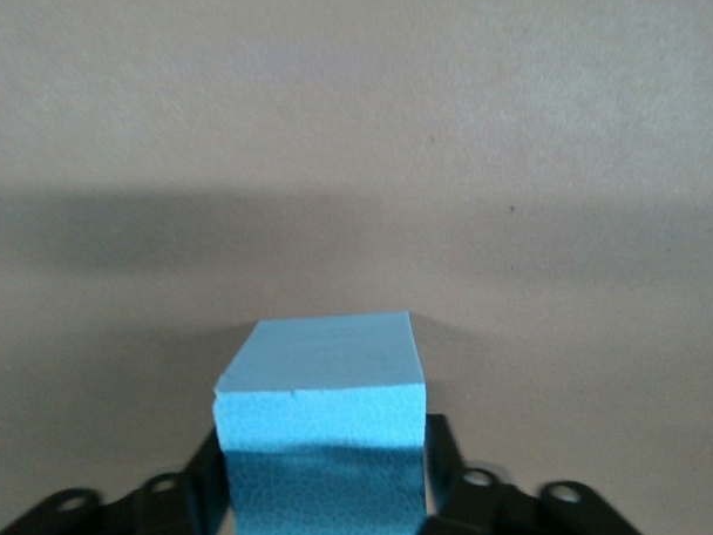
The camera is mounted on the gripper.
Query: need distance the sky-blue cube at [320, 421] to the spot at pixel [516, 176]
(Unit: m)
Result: 0.11 metres
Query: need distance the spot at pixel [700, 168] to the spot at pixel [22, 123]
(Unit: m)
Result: 0.24 metres
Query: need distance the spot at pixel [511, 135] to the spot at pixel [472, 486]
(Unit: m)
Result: 0.12 metres
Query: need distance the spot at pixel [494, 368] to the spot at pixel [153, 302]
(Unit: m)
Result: 0.14 metres
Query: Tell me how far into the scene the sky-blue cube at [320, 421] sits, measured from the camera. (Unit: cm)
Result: 12 centimetres
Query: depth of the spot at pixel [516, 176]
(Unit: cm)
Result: 16 centimetres
